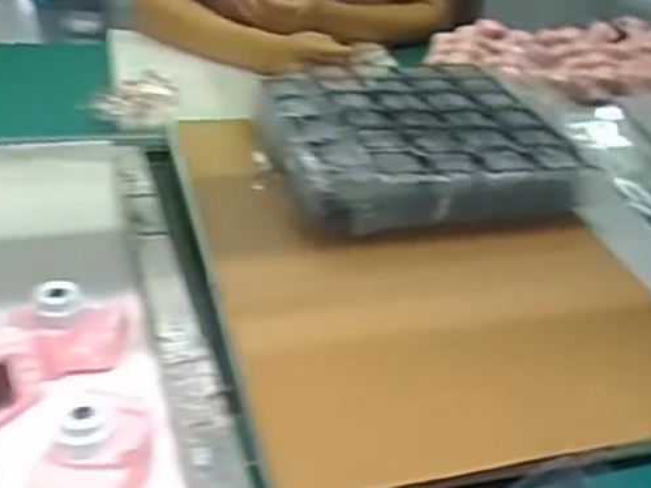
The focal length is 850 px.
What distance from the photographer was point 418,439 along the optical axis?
535 mm

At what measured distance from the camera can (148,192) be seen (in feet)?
2.58

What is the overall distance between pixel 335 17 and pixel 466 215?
64.0cm

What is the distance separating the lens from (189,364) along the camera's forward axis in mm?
572

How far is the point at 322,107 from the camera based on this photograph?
2.589 feet

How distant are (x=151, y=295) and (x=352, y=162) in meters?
0.20

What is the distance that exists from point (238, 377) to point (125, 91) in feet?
1.70

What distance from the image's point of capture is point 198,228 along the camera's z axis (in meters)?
0.72

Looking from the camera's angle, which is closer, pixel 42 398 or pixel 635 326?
pixel 42 398

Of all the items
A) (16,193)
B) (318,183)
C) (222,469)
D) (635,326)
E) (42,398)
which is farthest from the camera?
(16,193)

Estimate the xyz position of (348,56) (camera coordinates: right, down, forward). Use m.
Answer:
(0.029, -0.231, 1.046)

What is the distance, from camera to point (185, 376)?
562 millimetres

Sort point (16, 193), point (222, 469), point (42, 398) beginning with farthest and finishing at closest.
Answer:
1. point (16, 193)
2. point (42, 398)
3. point (222, 469)

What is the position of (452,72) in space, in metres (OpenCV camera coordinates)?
(0.136, -0.184, 0.905)

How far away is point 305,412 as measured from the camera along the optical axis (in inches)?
21.66

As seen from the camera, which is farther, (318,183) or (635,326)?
(318,183)

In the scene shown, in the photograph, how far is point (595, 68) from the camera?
1.11 meters

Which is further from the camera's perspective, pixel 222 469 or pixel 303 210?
pixel 303 210

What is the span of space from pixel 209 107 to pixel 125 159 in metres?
0.17

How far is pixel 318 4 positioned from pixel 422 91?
0.48 metres

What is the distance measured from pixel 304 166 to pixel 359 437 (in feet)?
0.84

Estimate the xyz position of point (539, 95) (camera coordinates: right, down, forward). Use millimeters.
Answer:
(239, -165, 940)

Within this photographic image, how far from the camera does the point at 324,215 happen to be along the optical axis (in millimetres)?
700
